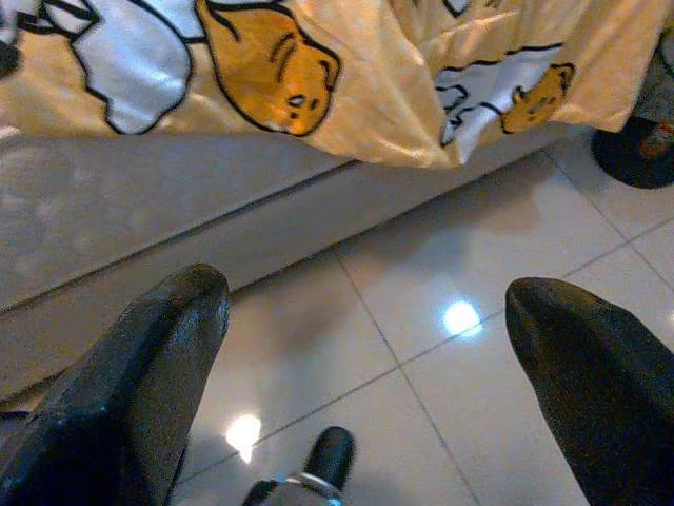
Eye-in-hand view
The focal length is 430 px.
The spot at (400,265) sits 859 millimeters from the camera.
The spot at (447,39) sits 470 millimeters from the camera.
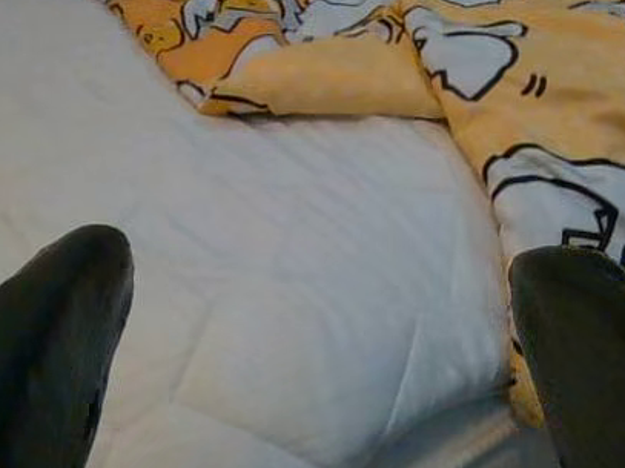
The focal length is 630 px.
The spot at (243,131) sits 551 millimeters from the camera.
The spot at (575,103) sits 503 millimeters from the camera.
